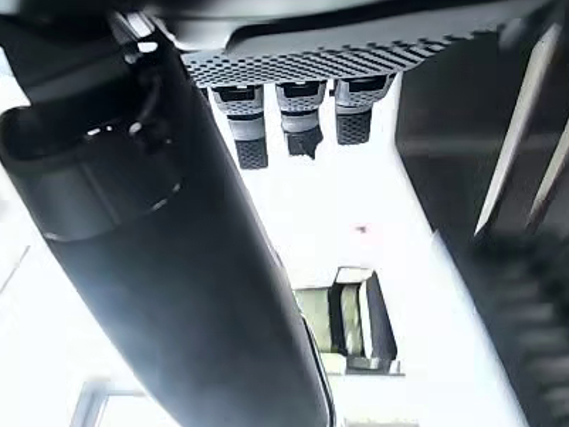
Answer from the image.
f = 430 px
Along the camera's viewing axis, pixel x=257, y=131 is 17 centimeters out.
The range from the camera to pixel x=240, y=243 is 8 centimeters.
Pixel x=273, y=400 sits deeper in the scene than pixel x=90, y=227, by 3 centimeters.
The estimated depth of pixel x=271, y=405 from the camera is 10 centimeters.
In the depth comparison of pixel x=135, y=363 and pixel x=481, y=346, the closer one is pixel x=135, y=363.
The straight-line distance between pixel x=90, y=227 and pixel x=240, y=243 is 3 centimeters.
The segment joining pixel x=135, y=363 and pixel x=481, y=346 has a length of 29 centimeters.
